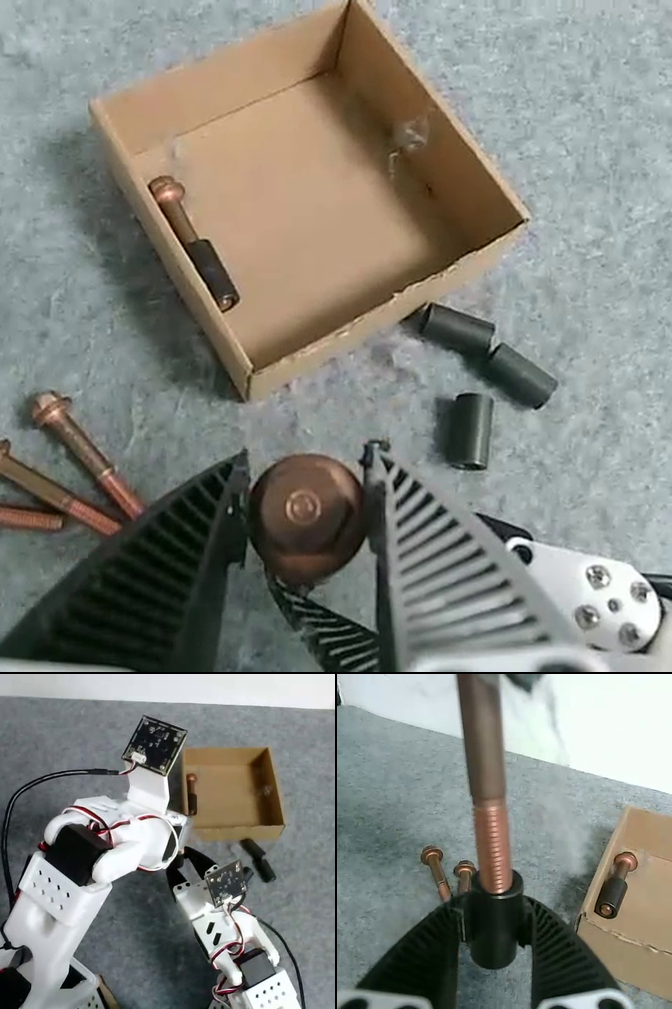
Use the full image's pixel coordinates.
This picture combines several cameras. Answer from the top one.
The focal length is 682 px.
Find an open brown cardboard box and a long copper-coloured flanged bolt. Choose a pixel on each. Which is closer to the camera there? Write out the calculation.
Open brown cardboard box: at (452, 167), depth ≈ 34.9 cm
Long copper-coloured flanged bolt: at (307, 516), depth ≈ 12.2 cm
Comparison: 12.2 < 34.9
Answer: long copper-coloured flanged bolt
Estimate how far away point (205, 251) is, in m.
0.334
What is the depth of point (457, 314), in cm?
34.1
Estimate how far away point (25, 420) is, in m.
0.318
